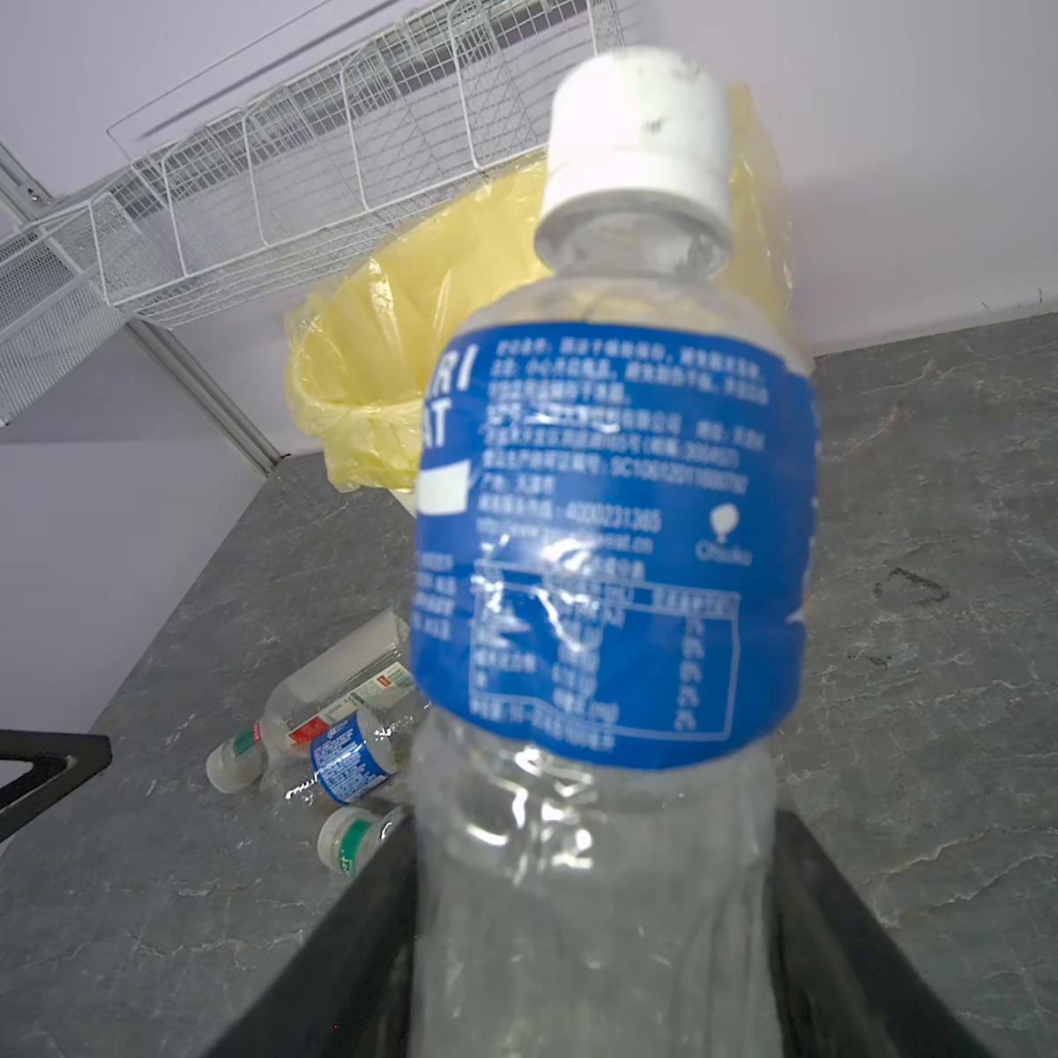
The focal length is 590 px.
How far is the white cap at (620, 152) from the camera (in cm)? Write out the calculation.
Actual size ≈ 2.6 cm
Edge pixels: (548, 152), (731, 152)
Size in the image = 731 − 548 = 183 px
Depth = focal length × actual size / size in the image = 590 × 2.6 / 183 = 8.4 cm
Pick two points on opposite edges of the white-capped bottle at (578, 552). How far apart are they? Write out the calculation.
Actual size ≈ 4.9 cm
Edge pixels: (417, 547), (808, 561)
Size in the image = √((808 − 417)² + (561 − 547)²) = 391 px
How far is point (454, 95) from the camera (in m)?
0.573
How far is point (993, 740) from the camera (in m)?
0.363
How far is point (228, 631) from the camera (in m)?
0.712
